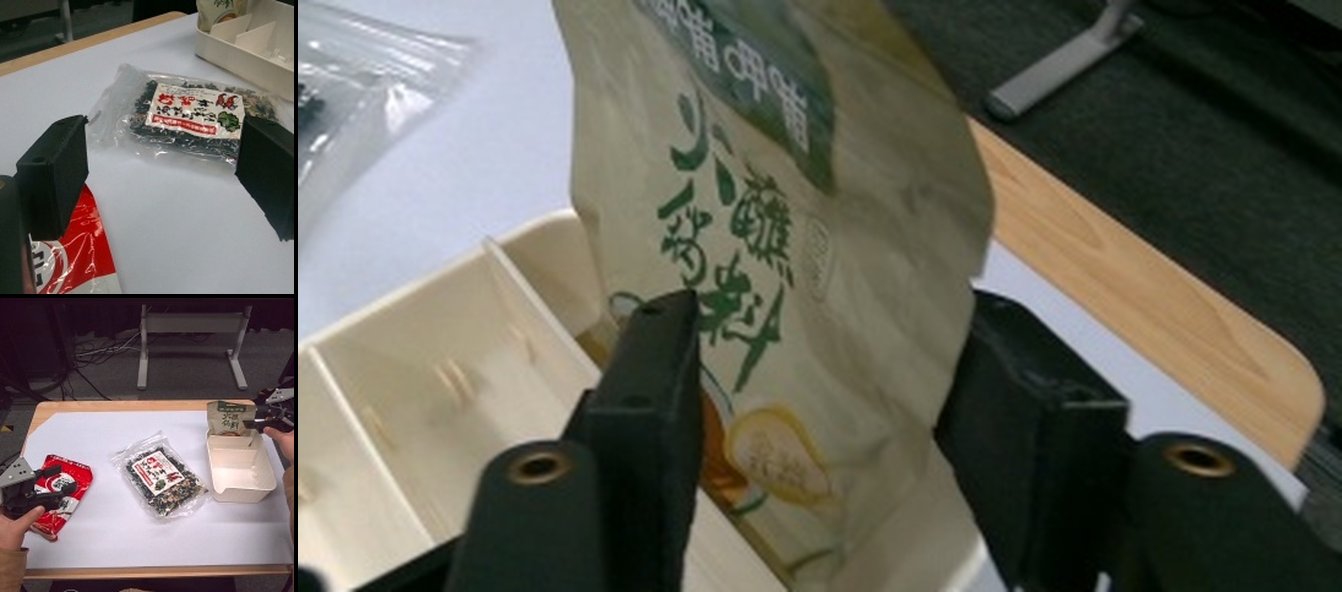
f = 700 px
How far back from the lens is point 1121,37 in centimetres? Round it. Answer in JSON.
Answer: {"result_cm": 155}
I want to know how far point 399,449 is from the camera. [centimetres] Round it. Answer in JSON.
Answer: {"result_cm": 20}
Can you tell how far point 1083,336 is from the camera in centimetres? Round it. Answer in JSON.
Answer: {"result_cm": 28}
Tell me the distance from the camera to point 354,554. [centimetres] Round it. Answer in JSON.
Answer: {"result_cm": 18}
